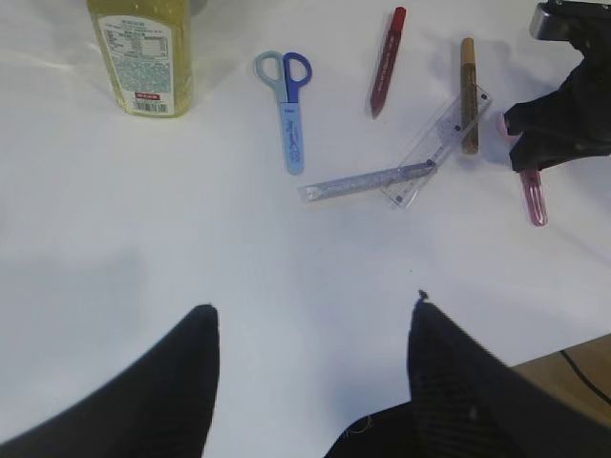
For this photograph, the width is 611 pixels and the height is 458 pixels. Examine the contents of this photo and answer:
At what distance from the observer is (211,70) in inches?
16.95

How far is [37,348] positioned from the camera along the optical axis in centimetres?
33.5

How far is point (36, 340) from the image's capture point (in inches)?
13.26

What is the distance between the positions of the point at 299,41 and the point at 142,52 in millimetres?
186

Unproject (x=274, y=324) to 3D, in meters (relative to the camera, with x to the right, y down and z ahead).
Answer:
(-0.025, 0.089, 0.373)

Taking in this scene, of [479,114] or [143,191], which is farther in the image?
[479,114]

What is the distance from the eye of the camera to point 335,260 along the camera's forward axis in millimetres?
400

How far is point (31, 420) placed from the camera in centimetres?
32.2

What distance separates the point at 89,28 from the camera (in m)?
0.417

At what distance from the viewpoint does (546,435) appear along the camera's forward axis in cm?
6.6

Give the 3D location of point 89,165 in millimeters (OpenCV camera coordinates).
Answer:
(-175, -38, 382)

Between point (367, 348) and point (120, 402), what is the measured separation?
327 mm

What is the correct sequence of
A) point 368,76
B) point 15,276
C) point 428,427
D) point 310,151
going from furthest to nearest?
1. point 368,76
2. point 310,151
3. point 15,276
4. point 428,427

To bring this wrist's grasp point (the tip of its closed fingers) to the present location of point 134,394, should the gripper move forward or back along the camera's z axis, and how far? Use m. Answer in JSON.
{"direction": "back", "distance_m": 0.042}

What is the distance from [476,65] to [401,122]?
116 mm

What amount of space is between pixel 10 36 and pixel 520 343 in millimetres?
509

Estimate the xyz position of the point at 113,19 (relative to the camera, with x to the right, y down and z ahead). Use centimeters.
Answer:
(-11.7, -11.8, 28.8)

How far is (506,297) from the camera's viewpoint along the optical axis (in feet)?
1.386

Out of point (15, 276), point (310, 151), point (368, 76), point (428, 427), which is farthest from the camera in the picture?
point (368, 76)

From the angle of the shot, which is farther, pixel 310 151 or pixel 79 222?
pixel 310 151

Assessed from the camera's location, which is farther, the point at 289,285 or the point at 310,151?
the point at 310,151

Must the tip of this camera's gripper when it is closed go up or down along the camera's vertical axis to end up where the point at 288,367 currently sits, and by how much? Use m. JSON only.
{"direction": "down", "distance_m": 0.089}

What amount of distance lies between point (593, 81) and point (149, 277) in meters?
0.356

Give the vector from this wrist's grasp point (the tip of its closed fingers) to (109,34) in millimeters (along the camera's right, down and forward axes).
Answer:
(-127, -145, 180)

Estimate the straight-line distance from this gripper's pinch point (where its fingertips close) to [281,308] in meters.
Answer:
0.263

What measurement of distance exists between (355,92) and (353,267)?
0.568 feet

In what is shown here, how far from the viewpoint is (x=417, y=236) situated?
422 millimetres
